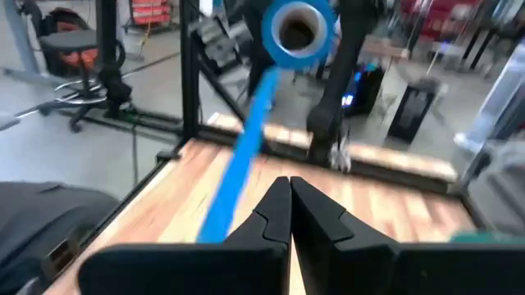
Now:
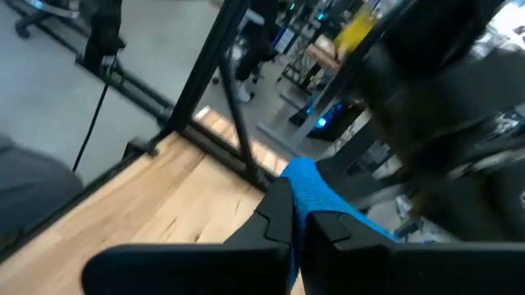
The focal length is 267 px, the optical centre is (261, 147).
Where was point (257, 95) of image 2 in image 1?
[278, 101]
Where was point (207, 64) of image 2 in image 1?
[190, 74]
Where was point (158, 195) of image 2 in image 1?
[188, 183]
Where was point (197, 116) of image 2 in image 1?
[208, 122]
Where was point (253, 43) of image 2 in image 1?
[253, 57]
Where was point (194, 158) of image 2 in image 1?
[212, 151]
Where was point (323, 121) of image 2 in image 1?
[349, 98]
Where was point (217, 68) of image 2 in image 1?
[200, 74]
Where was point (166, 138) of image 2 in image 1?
[185, 144]
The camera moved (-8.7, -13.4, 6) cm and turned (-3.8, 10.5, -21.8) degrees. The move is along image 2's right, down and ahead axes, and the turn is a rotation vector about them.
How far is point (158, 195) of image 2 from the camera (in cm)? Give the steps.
Match in image 1: (188, 183)
Lens distortion: small
With the camera's turn undone = (188, 183) rotated by (3.8, -10.5, 21.8) degrees = (128, 126)
Disparity in y = 126 − 195 = -69 px
Pixels from centre = 126 − 147 = -21 px
Depth = (focal length × move down − pixels from centre × move ahead) / disparity = (267 × (-13.4) − (-21) × 6) / (-69) = (-3577.8 − (-126)) / (-69) = -3451.8 / (-69) = 50.0 cm
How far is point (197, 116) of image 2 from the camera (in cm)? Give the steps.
Match in image 1: (208, 122)
Lens distortion: small
With the camera's turn undone = (208, 122) rotated by (3.8, -10.5, 21.8) degrees = (173, 74)
Disparity in y = 74 − 116 = -42 px
Pixels from centre = 74 − 147 = -73 px
Depth = (focal length × move down − pixels from centre × move ahead) / disparity = (267 × (-13.4) − (-73) × 6) / (-42) = (-3577.8 − (-438)) / (-42) = -3139.8 / (-42) = 74.8 cm
